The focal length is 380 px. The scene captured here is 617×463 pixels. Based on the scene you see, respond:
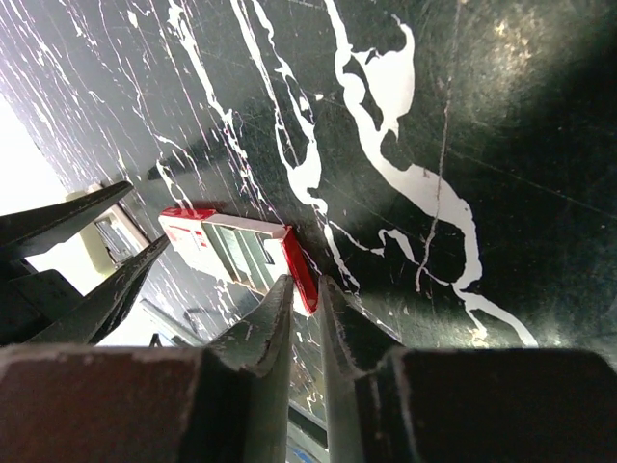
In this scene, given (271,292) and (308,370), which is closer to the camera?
(271,292)

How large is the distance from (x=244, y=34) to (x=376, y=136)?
0.167ft

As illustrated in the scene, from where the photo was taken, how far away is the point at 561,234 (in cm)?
7.3

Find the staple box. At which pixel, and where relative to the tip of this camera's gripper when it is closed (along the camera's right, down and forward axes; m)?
[241,251], offset (-0.031, -0.012, 0.025)

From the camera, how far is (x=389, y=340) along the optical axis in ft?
0.275

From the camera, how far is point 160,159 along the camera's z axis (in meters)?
0.216

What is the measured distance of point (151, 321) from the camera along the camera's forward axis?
2.563 feet

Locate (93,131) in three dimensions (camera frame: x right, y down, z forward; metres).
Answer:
(-0.171, -0.081, 0.292)

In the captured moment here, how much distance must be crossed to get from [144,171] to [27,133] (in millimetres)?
530

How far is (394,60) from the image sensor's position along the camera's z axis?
79 mm

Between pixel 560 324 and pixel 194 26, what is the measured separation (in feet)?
0.444

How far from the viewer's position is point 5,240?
0.658 ft

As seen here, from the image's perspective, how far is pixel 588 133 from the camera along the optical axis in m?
0.061

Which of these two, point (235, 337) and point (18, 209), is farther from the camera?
point (18, 209)

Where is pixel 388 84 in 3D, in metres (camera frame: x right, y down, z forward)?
(0.017, -0.033, 0.083)

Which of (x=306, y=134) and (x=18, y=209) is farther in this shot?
(x=18, y=209)

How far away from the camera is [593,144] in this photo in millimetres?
61

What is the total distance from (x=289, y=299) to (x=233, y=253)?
0.072 metres
